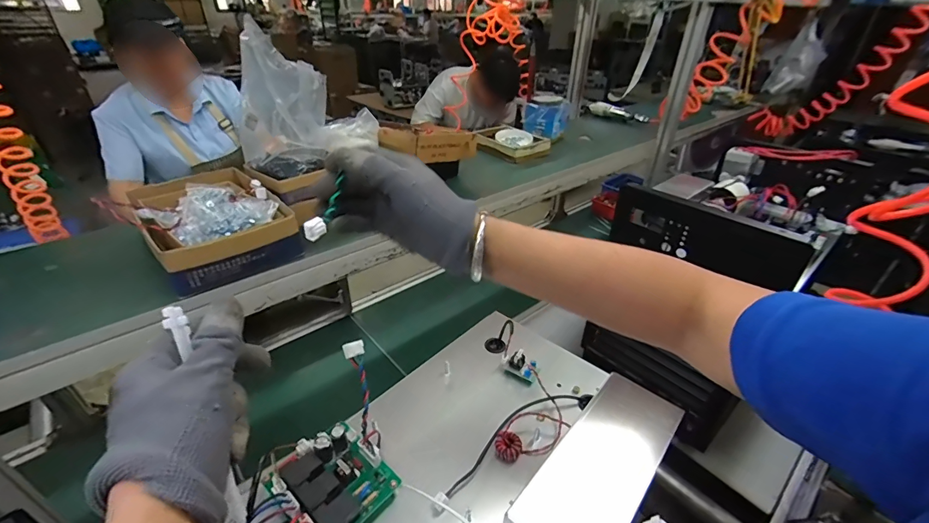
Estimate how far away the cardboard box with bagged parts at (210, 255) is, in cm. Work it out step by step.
Endpoints: (151, 253), (290, 208)
Actual size: about 22.6 cm
Size in pixels = sqrt((290 - 151)^2 + (253 - 208)^2) = 146 px
Focal length: about 400 px
Distance = focal length * actual size / size in pixels = 400 * 22.6 / 146 = 61.9 cm
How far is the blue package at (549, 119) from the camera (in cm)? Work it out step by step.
Endpoints: (523, 121), (567, 121)
Actual size: about 12.5 cm
Size in pixels = 567 - 523 = 44 px
Distance = focal length * actual size / size in pixels = 400 * 12.5 / 44 = 113.6 cm
